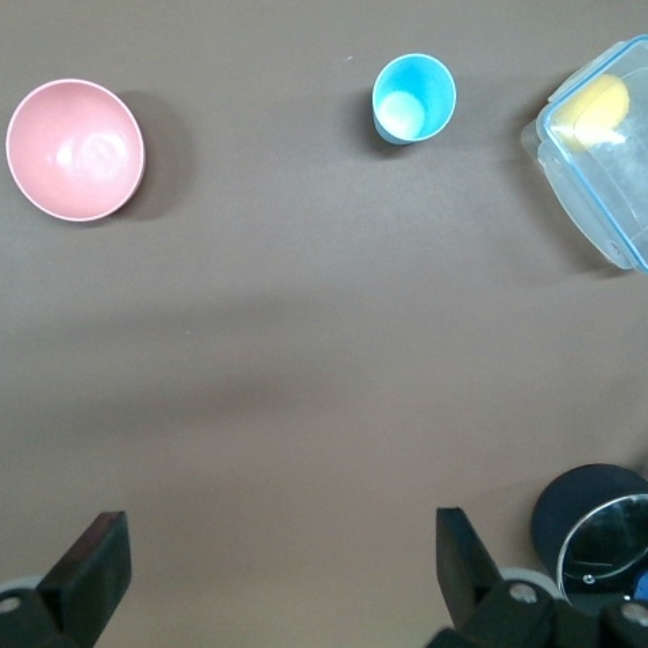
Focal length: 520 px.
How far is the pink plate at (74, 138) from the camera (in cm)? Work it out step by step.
Actual span ≈ 13.8 cm
Opposite edges: (28, 198), (123, 102)
Span in the image = √((123 − 28)² + (198 − 102)²) = 135 px
Distance from the camera = focal length × actual span / span in the image = 520 × 13.8 / 135 = 53.2 cm
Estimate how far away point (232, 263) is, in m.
0.591
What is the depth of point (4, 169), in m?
0.576
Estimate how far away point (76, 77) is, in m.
0.562
